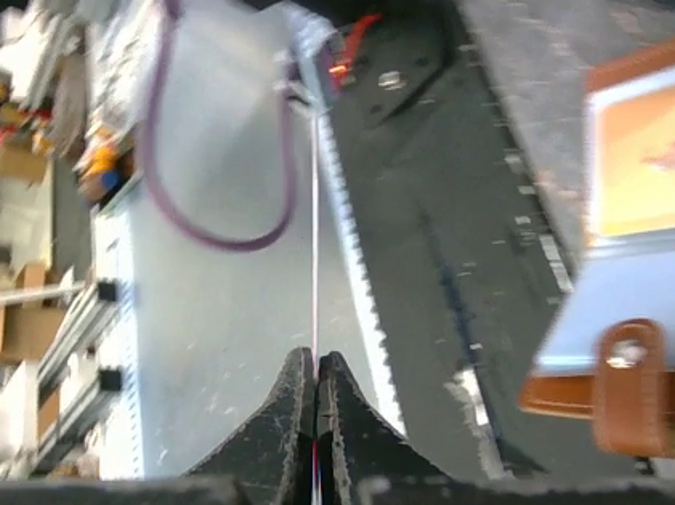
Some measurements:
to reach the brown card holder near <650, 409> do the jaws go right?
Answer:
Yes
